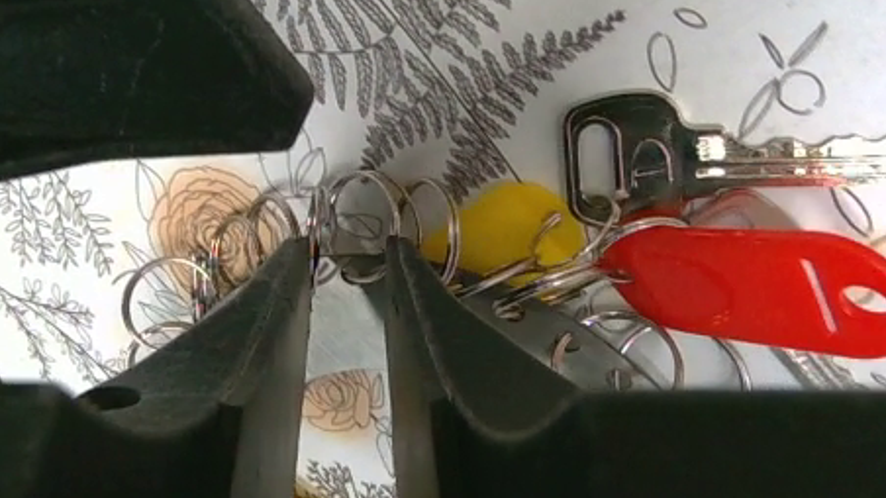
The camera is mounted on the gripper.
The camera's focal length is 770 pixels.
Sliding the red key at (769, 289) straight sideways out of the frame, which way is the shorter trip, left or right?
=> right
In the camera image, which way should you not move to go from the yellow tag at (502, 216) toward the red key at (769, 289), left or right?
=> left
